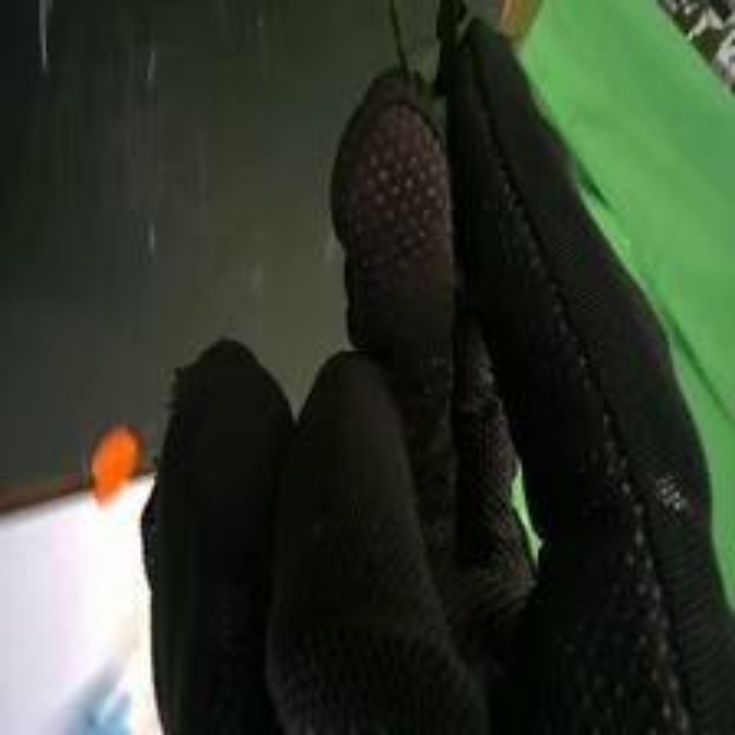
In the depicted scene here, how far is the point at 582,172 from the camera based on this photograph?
126.8 centimetres

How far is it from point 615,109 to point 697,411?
609 millimetres

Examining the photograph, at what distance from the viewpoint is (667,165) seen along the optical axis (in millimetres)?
1187

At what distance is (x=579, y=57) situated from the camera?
127.0 centimetres

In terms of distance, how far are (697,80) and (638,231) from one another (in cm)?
30.7

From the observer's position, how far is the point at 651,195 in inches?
47.25

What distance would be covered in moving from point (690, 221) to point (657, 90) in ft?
0.863

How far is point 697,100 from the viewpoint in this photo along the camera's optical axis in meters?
1.168

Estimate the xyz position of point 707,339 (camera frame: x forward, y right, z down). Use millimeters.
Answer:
(1154, 1056, -45)

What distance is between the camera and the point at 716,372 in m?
1.145

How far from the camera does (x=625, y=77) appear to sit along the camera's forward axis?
4.037 ft

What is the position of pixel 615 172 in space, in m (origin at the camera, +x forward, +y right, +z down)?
(1.234, 0.820, -0.364)

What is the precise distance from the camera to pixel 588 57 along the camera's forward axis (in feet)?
4.143

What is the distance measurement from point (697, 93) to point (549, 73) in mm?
436
